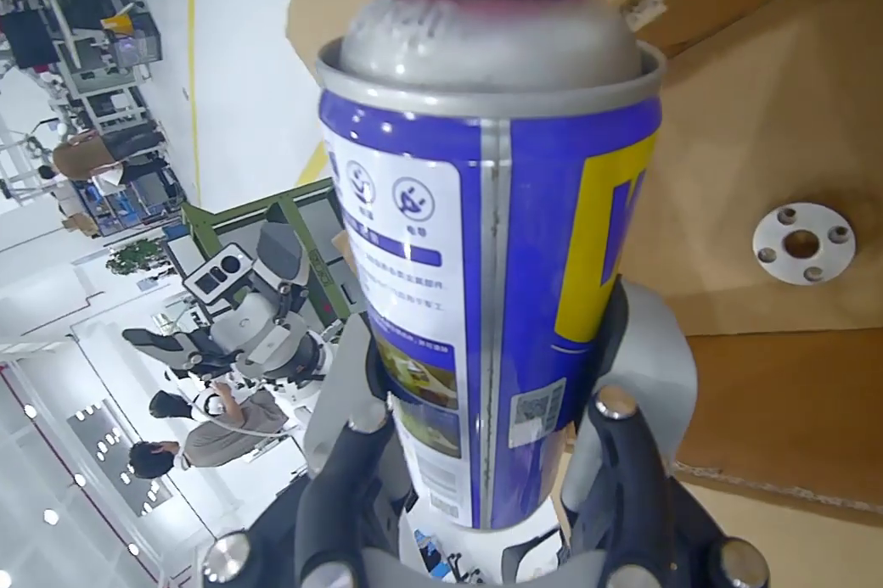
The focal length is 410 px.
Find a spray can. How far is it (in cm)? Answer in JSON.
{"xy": [487, 239], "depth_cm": 6.9}
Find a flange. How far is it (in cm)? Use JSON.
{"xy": [802, 244], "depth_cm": 25.4}
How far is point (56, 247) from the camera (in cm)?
463.7
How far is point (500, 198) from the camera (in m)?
0.064
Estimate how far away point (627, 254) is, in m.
0.370
